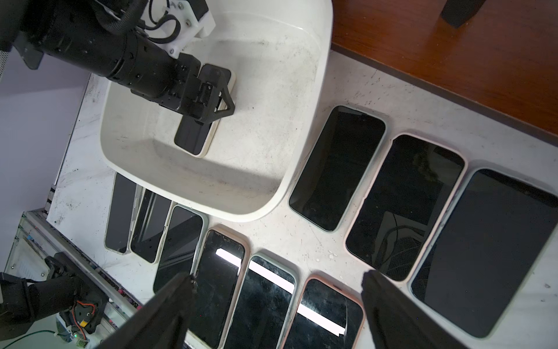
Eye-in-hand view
What depth does the camera see the smaller phone seen at x=328, y=321 at in cm? A rough figure will do. Write numbers in words.
Twenty-four centimetres.
Where's the smaller phone seen at x=328, y=321 relative to the claw, left or right?
Right.
What's the forward offset of the white storage box seen at x=270, y=38 from the fingertips along the tool axis in cm? A rough figure will do. Write numbers in words.
Thirty-one centimetres.
You're trying to reach the white storage box seen at x=270, y=38. Move left or right?
Left.
you need to point at the smaller phone seen at x=328, y=321 - up or down in your camera picture?
Down.
